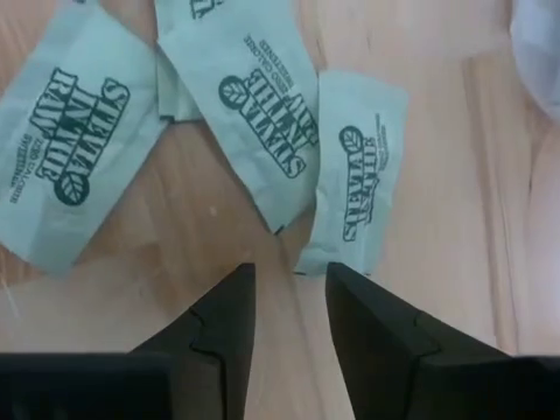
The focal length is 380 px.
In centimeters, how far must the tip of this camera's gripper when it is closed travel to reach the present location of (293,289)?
1.4

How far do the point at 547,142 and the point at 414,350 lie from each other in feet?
0.427

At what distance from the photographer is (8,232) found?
0.297 feet

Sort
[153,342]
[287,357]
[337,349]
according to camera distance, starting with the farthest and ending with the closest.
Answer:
1. [287,357]
2. [337,349]
3. [153,342]

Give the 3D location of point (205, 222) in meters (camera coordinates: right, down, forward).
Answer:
(-0.021, 0.004, 0.109)

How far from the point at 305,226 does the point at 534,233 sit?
100 mm

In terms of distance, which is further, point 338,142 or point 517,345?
point 517,345

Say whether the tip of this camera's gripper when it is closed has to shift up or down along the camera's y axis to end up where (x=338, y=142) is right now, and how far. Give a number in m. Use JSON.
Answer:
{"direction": "up", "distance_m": 0.039}

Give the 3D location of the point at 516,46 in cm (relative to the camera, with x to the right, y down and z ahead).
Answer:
(8.0, -5.6, 13.5)

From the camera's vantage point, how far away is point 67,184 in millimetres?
94

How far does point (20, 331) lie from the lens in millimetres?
95

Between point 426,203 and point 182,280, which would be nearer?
point 182,280

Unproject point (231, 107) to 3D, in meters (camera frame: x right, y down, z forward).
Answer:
(-0.013, -0.028, 0.104)

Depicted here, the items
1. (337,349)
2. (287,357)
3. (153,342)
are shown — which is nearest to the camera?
(153,342)

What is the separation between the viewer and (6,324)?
0.308ft

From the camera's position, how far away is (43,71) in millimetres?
89

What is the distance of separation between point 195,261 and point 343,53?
7.7 centimetres

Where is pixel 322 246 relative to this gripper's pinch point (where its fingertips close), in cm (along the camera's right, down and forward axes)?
(1.0, -0.8, 1.1)

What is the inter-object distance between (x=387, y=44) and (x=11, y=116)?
0.109 metres

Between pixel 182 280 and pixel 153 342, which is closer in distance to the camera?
pixel 153 342

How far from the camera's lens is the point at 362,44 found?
0.392 ft

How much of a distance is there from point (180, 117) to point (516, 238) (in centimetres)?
13.5

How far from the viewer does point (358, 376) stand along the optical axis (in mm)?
84

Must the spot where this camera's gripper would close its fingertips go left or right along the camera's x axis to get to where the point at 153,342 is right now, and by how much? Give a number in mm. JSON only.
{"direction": "left", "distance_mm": 25}

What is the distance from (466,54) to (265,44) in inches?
2.86

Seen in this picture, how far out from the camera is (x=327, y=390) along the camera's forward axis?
13.2cm

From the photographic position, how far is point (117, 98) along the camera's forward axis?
95mm
